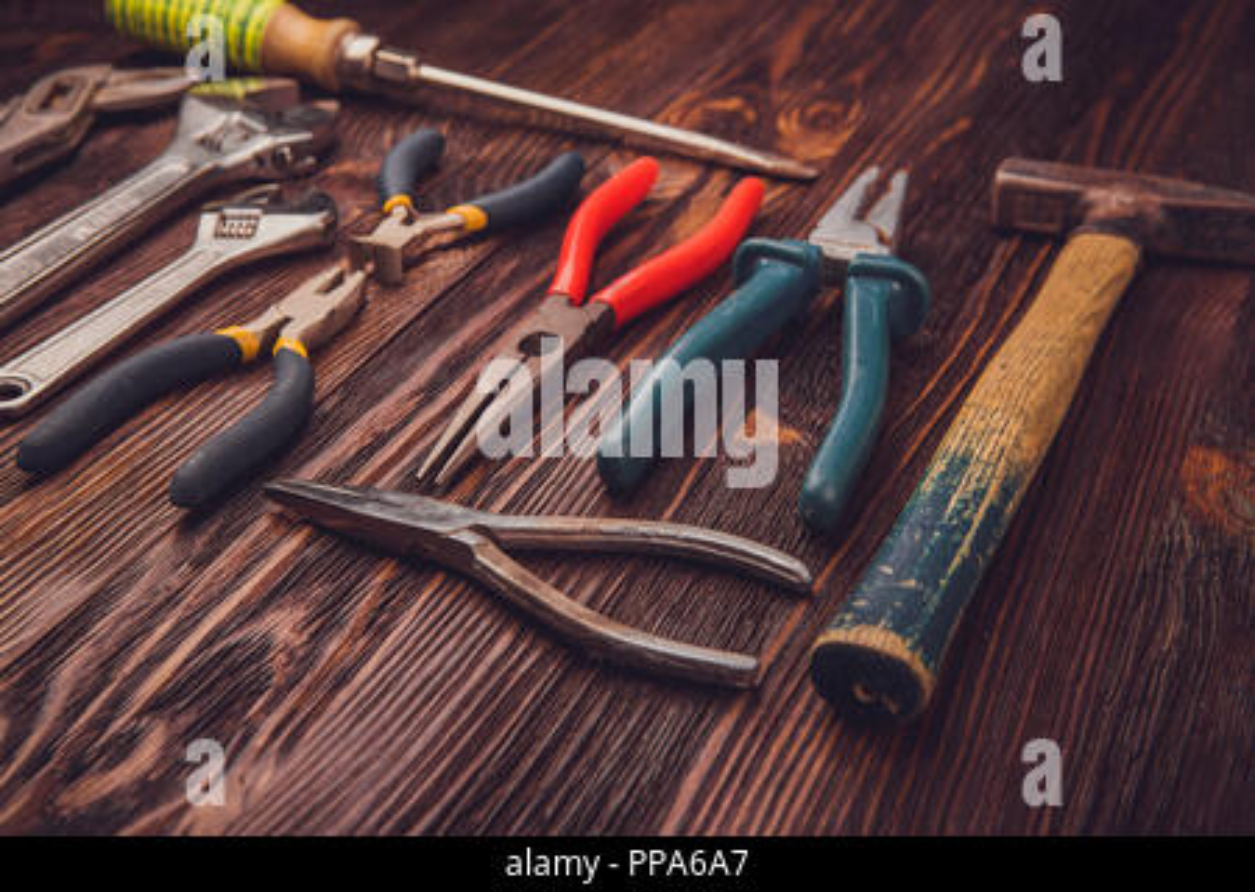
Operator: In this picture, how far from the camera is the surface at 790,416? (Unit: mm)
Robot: The camera is 563 millimetres from the surface at 790,416.
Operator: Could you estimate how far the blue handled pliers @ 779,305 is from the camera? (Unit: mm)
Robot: The camera is 571 millimetres from the blue handled pliers @ 779,305.
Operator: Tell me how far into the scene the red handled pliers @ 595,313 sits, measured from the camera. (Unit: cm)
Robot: The camera is 58.0 centimetres from the red handled pliers @ 595,313.
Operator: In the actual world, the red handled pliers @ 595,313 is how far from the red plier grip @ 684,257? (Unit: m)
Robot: About 0.044 metres.
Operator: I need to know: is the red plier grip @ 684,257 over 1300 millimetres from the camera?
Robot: No.
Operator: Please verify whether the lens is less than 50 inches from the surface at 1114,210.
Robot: Yes.
